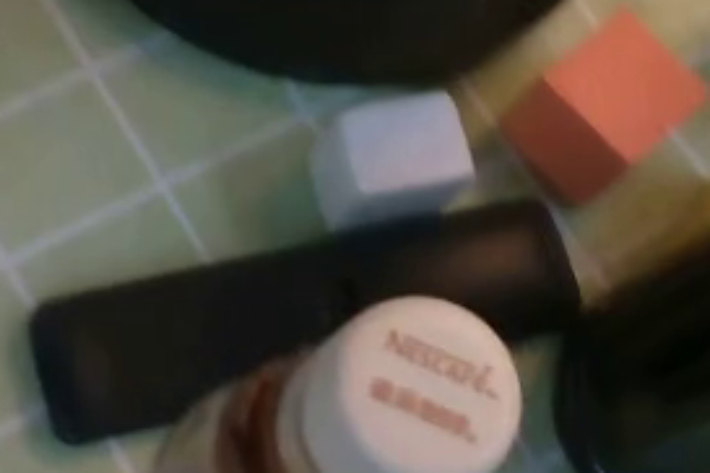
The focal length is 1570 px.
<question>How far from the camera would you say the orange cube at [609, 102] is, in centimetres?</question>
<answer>41.7 cm</answer>
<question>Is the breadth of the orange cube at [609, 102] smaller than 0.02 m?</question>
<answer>no</answer>
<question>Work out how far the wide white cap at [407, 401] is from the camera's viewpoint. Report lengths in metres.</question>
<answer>0.238 m</answer>
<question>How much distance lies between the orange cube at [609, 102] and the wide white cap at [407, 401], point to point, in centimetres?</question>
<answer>20.3 cm</answer>
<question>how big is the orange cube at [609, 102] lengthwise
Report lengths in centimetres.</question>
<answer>4.8 cm</answer>
